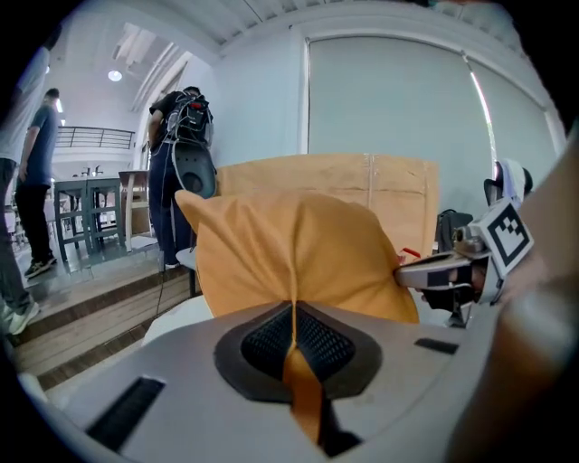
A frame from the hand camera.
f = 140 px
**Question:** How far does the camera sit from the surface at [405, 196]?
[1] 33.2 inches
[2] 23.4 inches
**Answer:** [2] 23.4 inches

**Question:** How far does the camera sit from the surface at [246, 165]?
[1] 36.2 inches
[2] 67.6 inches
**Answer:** [1] 36.2 inches

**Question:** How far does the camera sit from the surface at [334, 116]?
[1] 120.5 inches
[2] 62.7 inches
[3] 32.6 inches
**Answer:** [3] 32.6 inches

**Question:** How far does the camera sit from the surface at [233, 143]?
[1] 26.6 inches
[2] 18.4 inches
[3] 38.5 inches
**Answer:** [3] 38.5 inches

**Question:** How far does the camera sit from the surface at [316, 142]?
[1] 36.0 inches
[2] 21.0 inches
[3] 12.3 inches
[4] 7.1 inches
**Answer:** [1] 36.0 inches

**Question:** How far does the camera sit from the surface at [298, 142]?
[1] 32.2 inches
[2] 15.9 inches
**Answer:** [1] 32.2 inches

